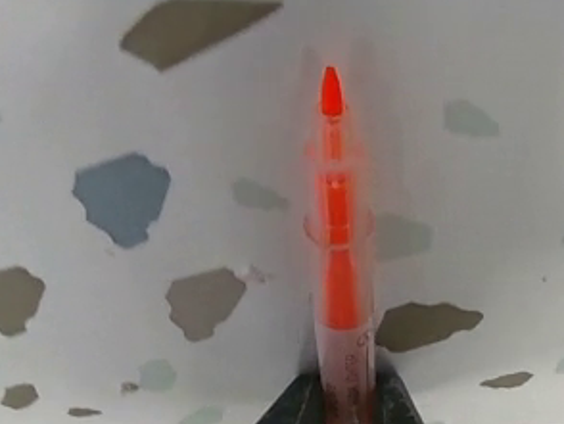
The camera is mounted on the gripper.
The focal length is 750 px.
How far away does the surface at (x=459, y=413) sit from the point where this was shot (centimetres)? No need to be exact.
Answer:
Estimated at 16 centimetres.
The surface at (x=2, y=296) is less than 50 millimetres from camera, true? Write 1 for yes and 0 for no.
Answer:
0
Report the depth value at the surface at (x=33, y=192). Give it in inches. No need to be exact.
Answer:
Approximately 4 inches.
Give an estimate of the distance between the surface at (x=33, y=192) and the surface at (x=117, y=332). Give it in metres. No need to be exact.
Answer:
approx 0.03 metres
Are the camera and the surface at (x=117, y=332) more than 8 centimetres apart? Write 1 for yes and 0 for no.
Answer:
1
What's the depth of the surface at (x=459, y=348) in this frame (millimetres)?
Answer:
Maybe 137 millimetres.
